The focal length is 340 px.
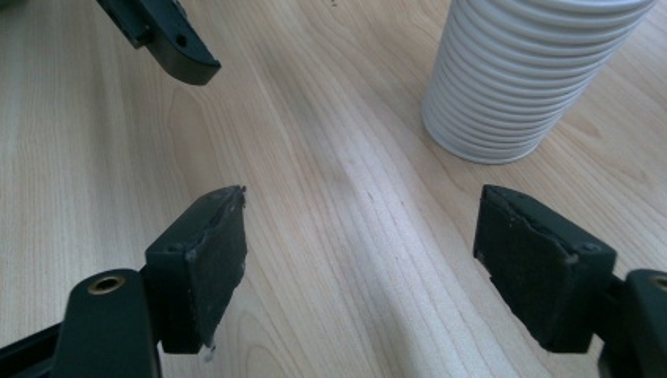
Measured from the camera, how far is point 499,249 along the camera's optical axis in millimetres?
89

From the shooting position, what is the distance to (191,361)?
0.492ft

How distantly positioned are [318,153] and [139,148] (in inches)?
4.35

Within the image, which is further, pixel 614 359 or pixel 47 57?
pixel 47 57

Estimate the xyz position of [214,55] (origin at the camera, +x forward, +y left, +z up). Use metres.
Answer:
(0.247, 0.086, 0.096)

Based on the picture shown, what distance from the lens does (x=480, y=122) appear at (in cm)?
16.9

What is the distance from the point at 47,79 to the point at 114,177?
0.110 m

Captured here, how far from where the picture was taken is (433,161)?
7.75 inches

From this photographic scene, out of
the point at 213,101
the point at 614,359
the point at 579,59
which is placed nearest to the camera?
the point at 614,359

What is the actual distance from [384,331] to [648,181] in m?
0.168

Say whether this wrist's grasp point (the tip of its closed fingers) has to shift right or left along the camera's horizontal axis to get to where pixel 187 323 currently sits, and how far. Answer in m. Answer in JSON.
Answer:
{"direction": "left", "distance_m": 0.037}

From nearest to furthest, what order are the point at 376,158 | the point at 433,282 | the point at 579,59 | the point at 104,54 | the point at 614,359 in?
the point at 614,359 < the point at 579,59 < the point at 433,282 < the point at 376,158 < the point at 104,54

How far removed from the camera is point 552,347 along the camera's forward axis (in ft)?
0.237

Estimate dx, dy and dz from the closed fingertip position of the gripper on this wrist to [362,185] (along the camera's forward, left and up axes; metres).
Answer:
(0.078, -0.008, 0.008)

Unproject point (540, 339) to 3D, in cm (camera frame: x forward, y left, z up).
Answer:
(7.5, -4.6, -3.3)

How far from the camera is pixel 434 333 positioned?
0.500ft

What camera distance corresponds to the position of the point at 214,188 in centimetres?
19.3

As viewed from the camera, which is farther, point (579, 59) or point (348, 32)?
point (348, 32)

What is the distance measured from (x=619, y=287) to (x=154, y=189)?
0.666 ft

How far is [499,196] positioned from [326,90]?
0.159 metres

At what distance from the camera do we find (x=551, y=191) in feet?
0.608

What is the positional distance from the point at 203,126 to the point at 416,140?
0.433 feet

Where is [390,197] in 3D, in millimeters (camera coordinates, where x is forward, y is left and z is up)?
(186, -32, -5)

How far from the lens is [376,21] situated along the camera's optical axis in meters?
0.261

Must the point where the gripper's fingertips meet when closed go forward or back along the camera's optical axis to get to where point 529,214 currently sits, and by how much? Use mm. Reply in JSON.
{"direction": "back", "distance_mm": 33}

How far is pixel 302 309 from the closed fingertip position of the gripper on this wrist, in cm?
7.2

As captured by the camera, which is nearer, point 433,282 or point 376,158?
point 433,282
